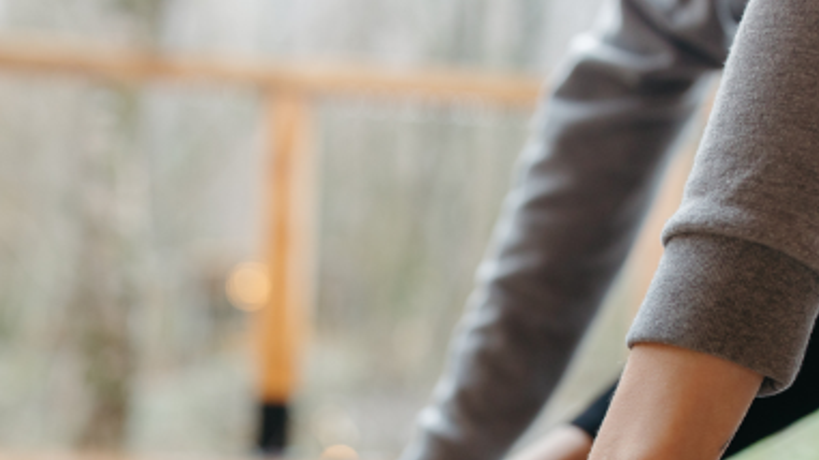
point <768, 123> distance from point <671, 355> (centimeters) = 12.5
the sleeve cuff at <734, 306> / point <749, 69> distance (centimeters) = 12.7
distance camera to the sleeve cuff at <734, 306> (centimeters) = 72.3
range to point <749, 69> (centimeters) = 74.8
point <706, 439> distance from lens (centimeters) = 73.2
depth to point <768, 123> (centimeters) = 72.9
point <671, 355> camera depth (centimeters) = 73.5
